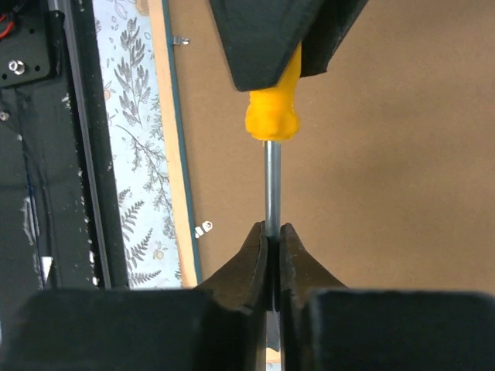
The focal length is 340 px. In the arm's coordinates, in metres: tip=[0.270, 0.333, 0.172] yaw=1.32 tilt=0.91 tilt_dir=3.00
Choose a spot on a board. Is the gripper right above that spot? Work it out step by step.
Board: at (431, 133)
Going straight down, the gripper lands at: (301, 213)
Error right in the image ≈ 0.113 m
Error up in the image ≈ 0.069 m
Image right, in the arm's axes = (cos(yaw), sin(yaw)) = (cos(1.32), sin(1.32)) = (0.248, 0.969)
Image up, in the arm's axes = (-sin(yaw), cos(yaw)) = (-0.969, 0.248)
Move = error right × image right + error up × image up = 0.113 × (0.248, 0.969) + 0.069 × (-0.969, 0.248) = (-0.039, 0.127) m
Goal = tip + move = (0.270, 0.333) + (-0.039, 0.127) = (0.231, 0.460) m
Distance to move = √((-0.039)² + 0.127²) = 0.133 m
Lined up (within 0.02 m)? 0.133 ≥ 0.02, so no
